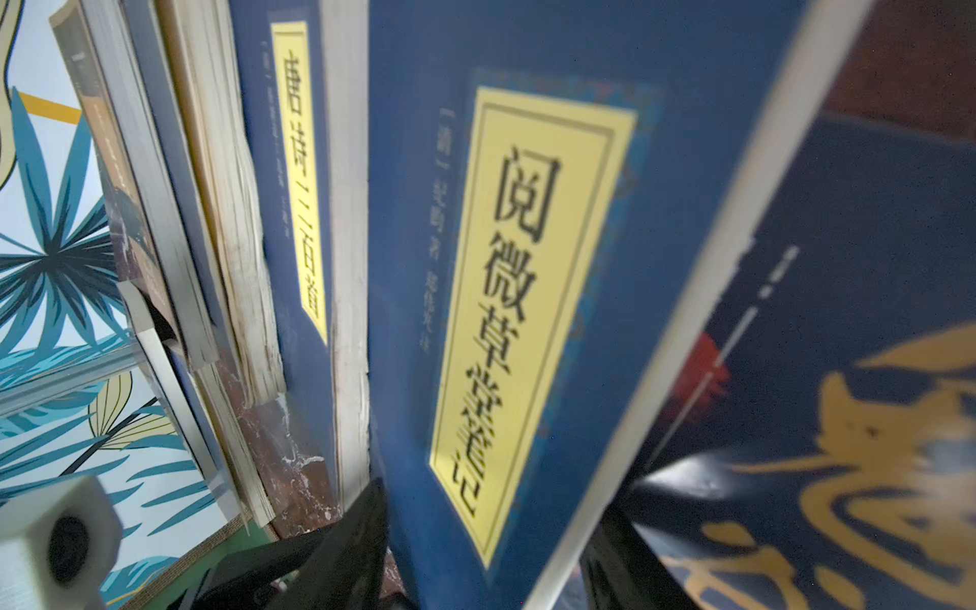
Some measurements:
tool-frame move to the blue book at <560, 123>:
0.011 meters right, 0.087 meters up, 0.007 meters back
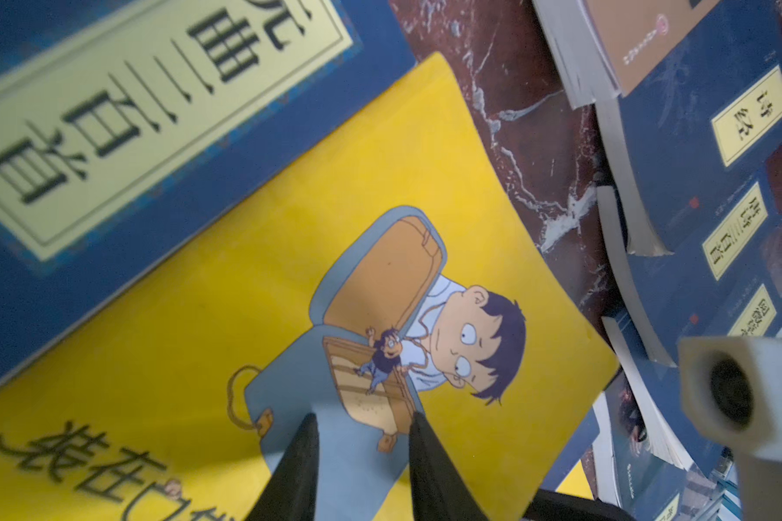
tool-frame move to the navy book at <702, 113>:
0.202 meters right, 0.083 meters up, 0.130 meters forward
